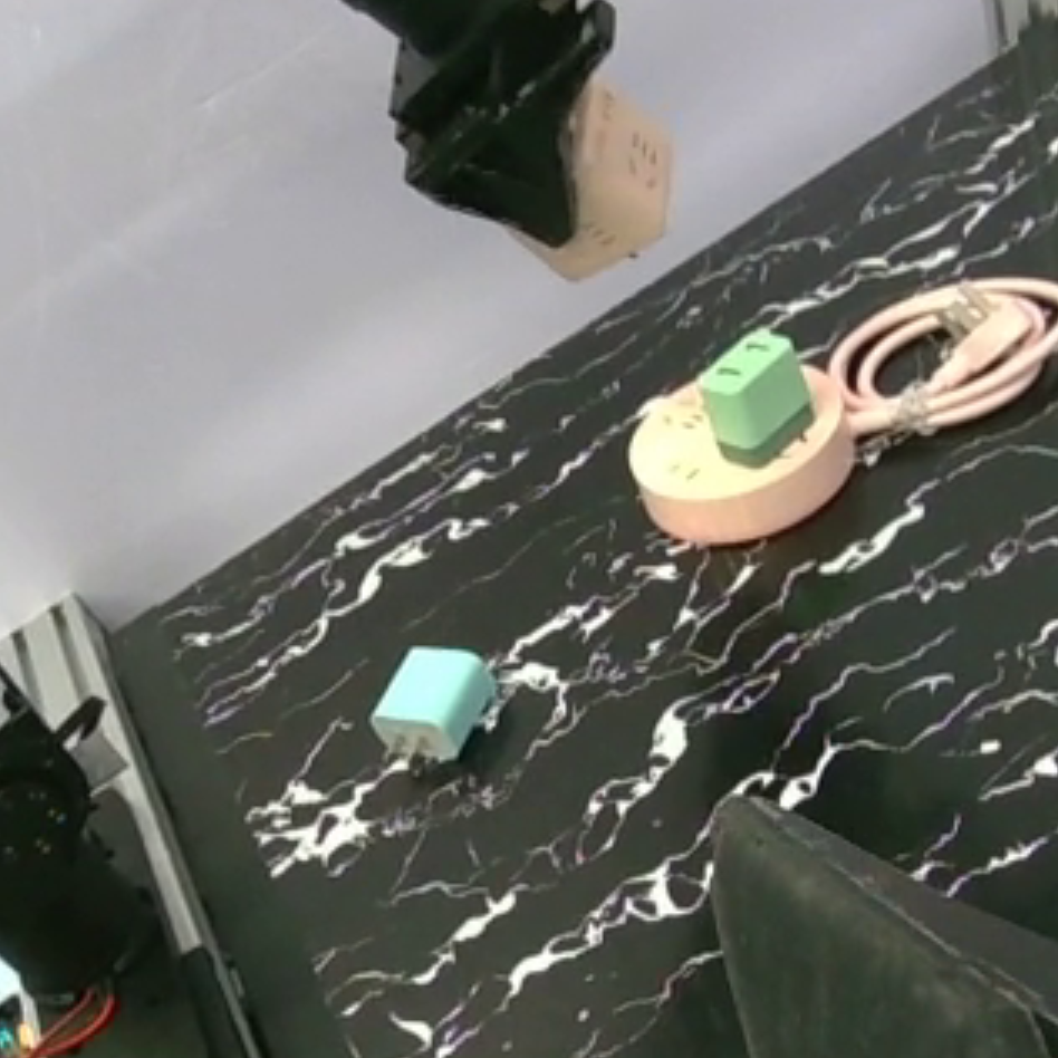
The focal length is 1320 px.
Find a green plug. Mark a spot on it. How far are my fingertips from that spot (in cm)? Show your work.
Where the fingertips would meet: pixel (332, 831), depth ≈ 14.9 cm
Green plug: pixel (754, 393), depth ≈ 56.5 cm
Forward = object depth - fingertip depth = 56.5 - 14.9 = 41.6 cm
Right of the fingertips ≈ 17.8 cm
Down from the fingertips ≈ -13.5 cm
Total distance = sqrt(forward^2 + right^2 + down^2) = sqrt(41.6^2 + 17.8^2 + (-13.5)^2) = 47.2 cm
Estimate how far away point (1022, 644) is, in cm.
49.5
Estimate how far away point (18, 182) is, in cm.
71.4
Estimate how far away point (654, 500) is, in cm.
61.7
